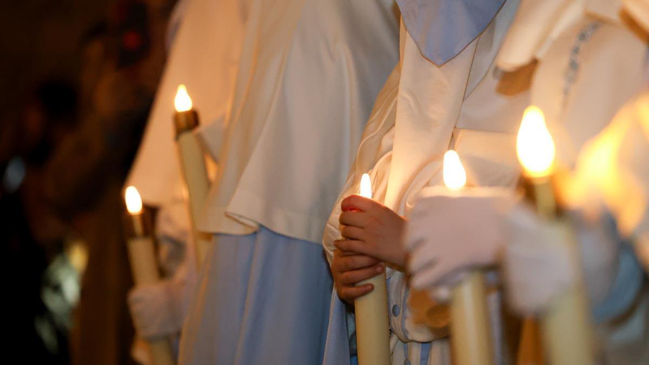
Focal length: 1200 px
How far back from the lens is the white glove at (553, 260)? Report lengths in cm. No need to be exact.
116 centimeters
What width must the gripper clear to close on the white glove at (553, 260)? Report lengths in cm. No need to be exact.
8 centimeters
